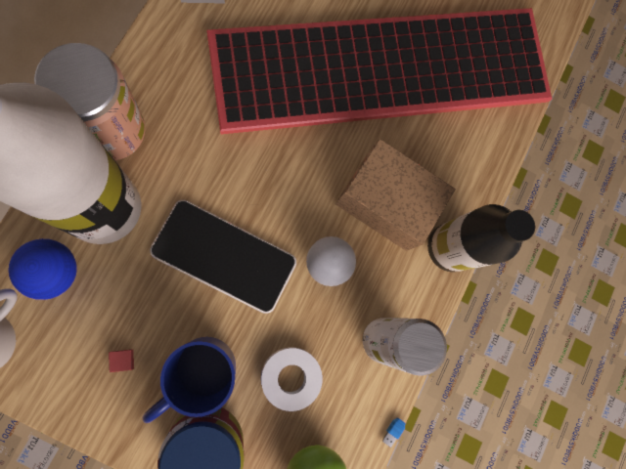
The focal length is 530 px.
The spot at 546,121 farther than the jar seen at 95,95 by? Round it.
Approximately 1.20 m.

How far does the phone seen at 223,256 lie from the point of view of this shot? Round it.
I'd estimate 0.61 m.

Does the USB stick seen at 393,432 lie beyond 1.3 m of the camera?
No

